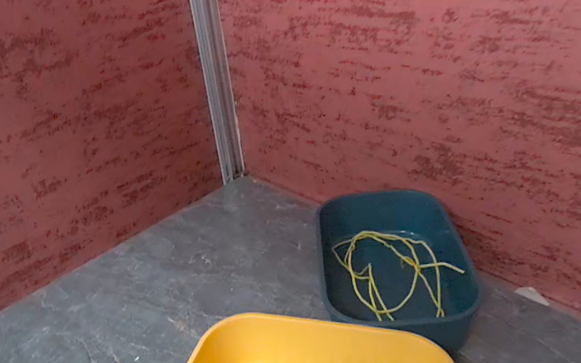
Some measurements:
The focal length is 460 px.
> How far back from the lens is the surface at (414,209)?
The camera is 0.651 meters from the surface at (414,209).
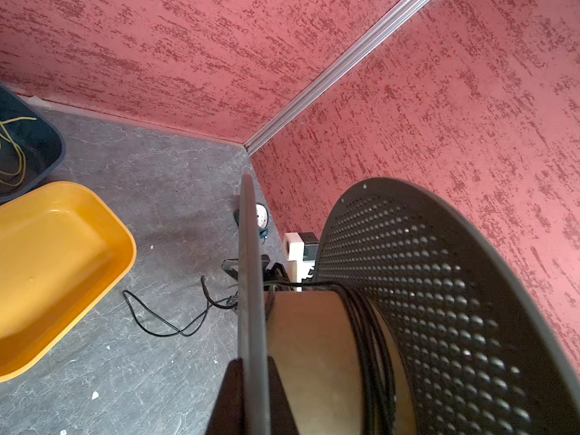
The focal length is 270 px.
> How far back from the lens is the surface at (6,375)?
The camera is 0.246 meters from the surface at (6,375).
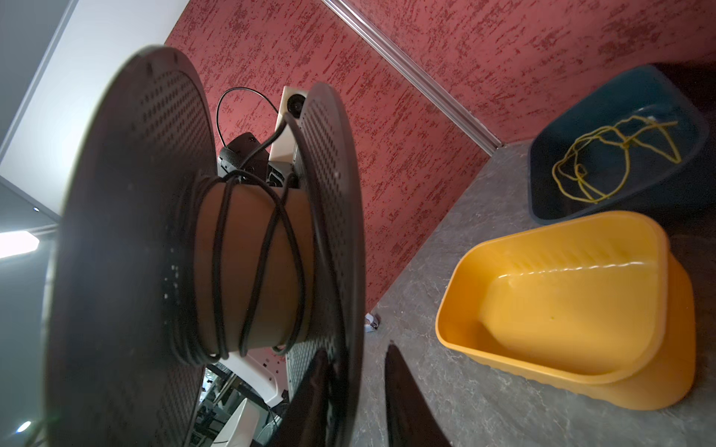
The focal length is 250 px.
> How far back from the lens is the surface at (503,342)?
The camera is 0.337 meters from the surface at (503,342).
